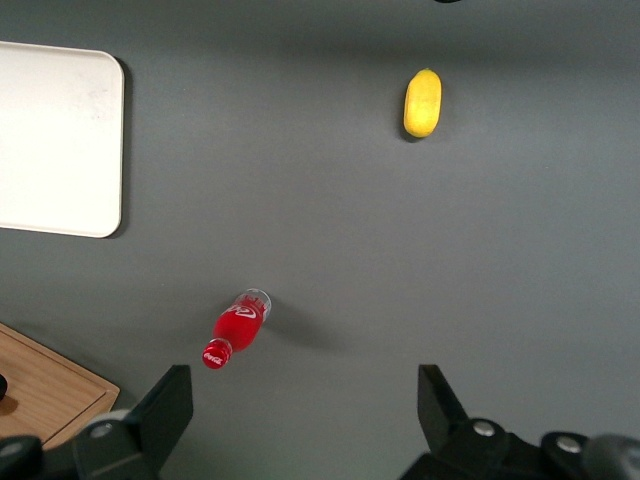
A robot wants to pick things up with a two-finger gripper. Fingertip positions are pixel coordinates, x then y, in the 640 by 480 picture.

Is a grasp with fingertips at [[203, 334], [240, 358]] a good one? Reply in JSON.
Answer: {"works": true}

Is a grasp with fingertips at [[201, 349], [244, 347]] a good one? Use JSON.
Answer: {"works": true}

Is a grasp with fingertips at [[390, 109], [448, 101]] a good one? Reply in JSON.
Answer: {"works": true}

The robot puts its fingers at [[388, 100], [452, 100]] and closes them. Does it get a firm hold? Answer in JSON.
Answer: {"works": true}

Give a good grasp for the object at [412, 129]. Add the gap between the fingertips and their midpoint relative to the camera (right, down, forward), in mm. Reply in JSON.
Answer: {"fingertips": [[396, 103], [444, 106]], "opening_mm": 64, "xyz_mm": [128, -182, 515]}

